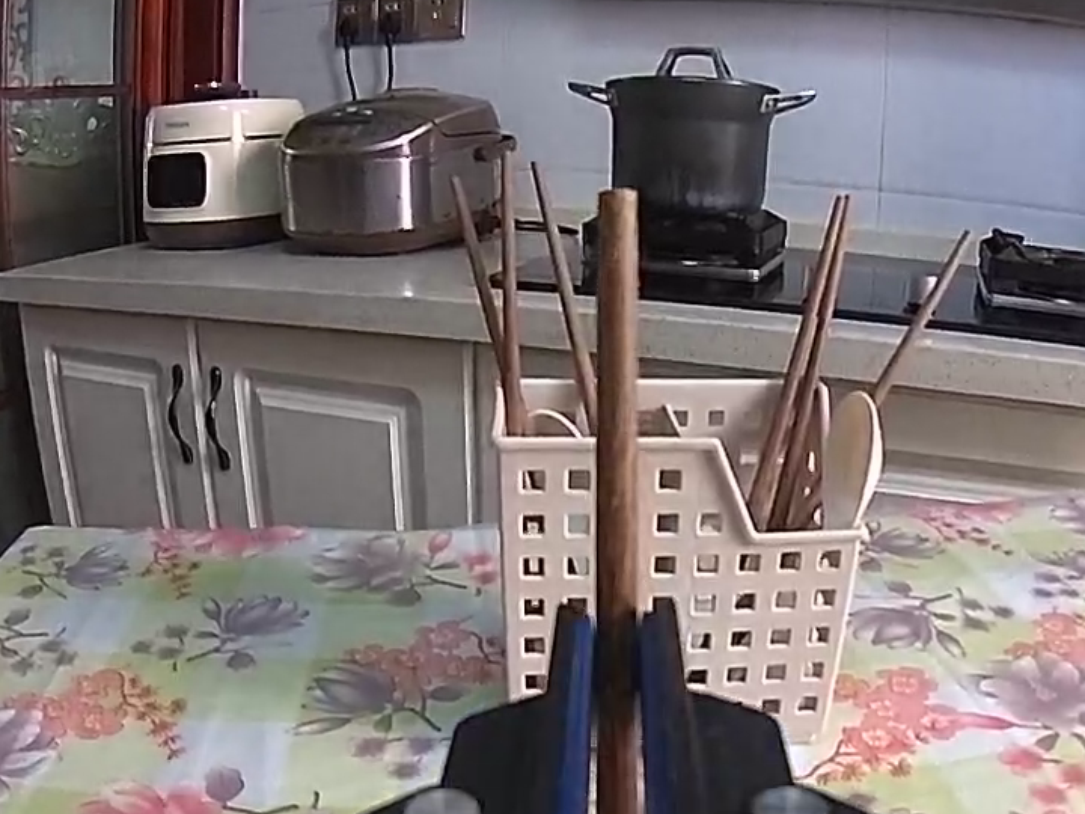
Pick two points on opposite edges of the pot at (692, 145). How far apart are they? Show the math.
Physical size ≈ 24.1 cm
Opposite edges: (581, 81), (766, 165)
Size in pixels = sqrt((766 - 581)^2 + (165 - 81)^2) = 203 px
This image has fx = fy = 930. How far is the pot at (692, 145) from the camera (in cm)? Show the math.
Depth = focal length * physical size / size in pixels = 930 * 24.1 / 203 = 110.4 cm
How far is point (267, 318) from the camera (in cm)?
98.1
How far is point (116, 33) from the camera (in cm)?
144.0
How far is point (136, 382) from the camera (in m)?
1.100
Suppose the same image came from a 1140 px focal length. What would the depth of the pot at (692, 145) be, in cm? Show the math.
Depth = focal length * physical size / size in pixels = 1140 * 24.1 / 203 = 135.3 cm
